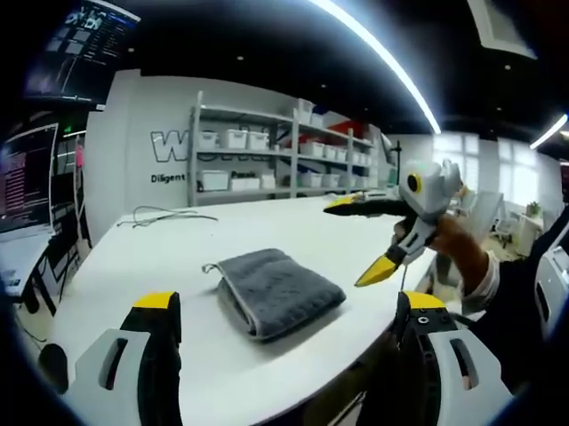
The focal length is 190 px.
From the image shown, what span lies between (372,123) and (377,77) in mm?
2547

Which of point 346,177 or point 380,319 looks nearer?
point 380,319

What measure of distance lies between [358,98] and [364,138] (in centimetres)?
171.3

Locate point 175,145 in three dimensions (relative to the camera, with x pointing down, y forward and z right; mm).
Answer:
(-987, 2272, -1640)

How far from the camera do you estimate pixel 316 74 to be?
8.267 ft

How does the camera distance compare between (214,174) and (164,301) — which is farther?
(214,174)

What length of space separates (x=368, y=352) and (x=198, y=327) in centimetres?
25.7

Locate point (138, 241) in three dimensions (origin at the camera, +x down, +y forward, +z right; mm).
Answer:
(104, 510, -533)

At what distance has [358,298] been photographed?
1.038 ft

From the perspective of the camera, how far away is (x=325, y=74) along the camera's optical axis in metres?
2.502

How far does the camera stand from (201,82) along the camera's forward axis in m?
2.235

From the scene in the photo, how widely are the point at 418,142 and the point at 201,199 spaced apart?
6009mm

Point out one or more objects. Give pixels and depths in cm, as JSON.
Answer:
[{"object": "folded grey towel", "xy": [280, 291], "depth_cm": 27.3}, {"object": "white table", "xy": [142, 257], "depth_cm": 41.0}]

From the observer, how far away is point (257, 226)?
777mm

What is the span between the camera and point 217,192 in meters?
2.419

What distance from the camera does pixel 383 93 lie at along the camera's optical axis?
292.2 cm

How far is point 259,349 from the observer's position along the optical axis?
0.668ft
